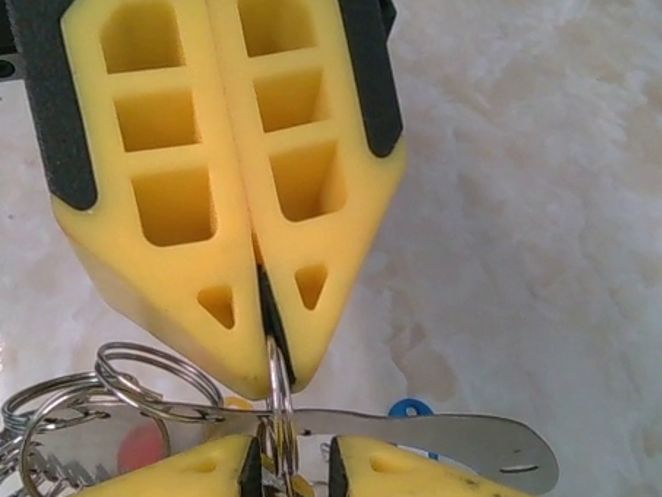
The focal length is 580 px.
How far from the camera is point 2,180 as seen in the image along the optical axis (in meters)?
0.296

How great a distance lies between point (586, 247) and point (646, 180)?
0.242 ft

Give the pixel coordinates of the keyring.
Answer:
(281, 443)

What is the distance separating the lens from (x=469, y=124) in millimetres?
367

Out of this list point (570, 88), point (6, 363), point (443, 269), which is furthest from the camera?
point (570, 88)

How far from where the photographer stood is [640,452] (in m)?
0.270

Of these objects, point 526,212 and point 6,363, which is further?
point 526,212

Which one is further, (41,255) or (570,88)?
(570,88)

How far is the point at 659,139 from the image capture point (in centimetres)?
38.4

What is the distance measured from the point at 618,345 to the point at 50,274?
286mm

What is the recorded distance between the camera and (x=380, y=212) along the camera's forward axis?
8.7 cm

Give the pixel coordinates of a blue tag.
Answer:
[408,407]

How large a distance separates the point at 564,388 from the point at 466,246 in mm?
86

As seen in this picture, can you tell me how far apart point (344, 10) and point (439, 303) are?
226 mm

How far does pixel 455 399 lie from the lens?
270mm

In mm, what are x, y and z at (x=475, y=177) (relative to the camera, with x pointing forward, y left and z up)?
(344, -85, 42)

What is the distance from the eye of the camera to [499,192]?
0.341m

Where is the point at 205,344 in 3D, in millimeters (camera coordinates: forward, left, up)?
(78, 17, -13)

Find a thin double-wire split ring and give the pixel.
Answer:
(281, 405)

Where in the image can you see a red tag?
[136,446]

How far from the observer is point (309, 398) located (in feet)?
0.855
